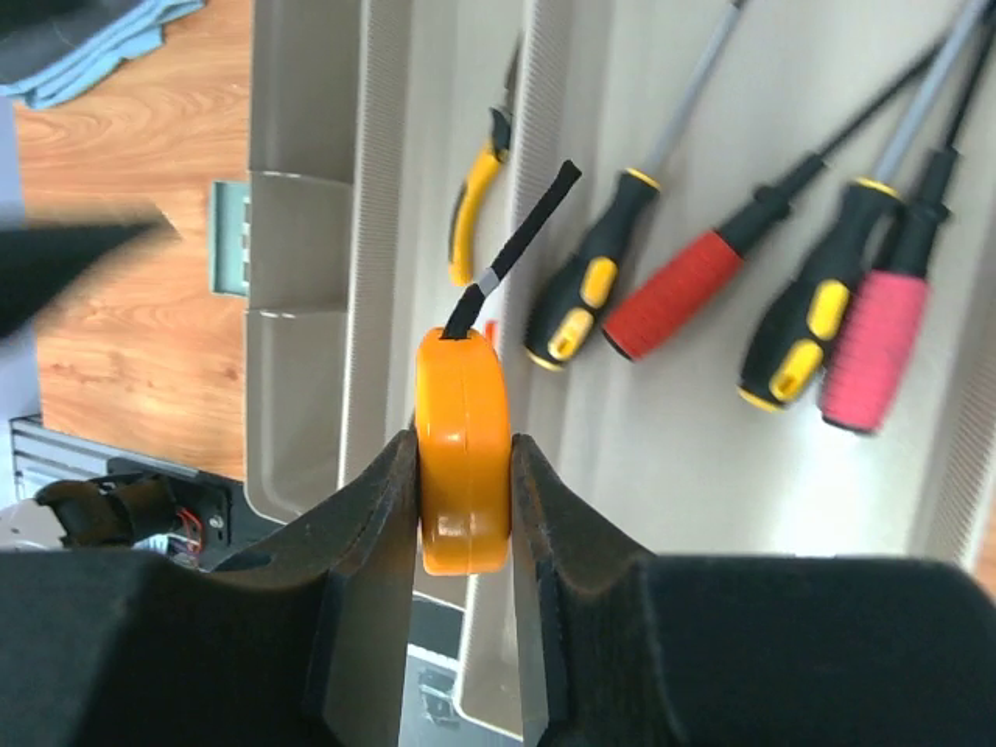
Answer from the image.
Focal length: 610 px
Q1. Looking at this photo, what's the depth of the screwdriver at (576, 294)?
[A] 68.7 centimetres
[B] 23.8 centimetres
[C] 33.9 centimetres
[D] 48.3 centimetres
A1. [B]

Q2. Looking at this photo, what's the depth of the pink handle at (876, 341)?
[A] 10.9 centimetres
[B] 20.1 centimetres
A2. [B]

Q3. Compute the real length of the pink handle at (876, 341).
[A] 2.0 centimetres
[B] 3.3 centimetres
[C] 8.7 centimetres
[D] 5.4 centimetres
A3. [D]

